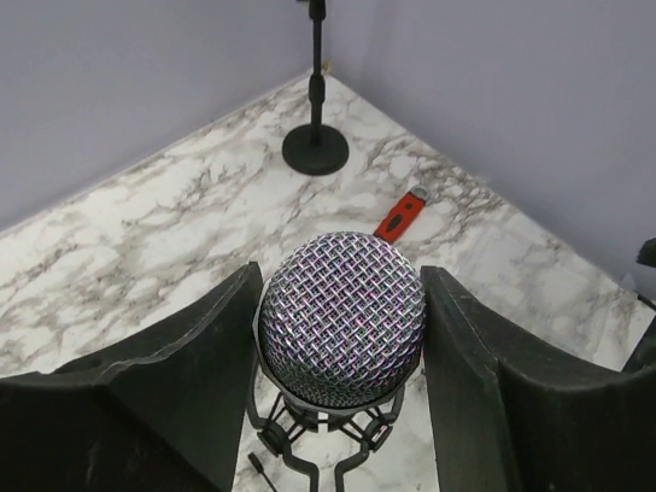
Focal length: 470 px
Does a 8 centimeters opening suffice to grasp the silver handheld microphone at (x=340, y=318) across its width? Answer: yes
Give the depth of the silver handheld microphone at (x=340, y=318) relative to the camera. Answer: 12.5 centimeters
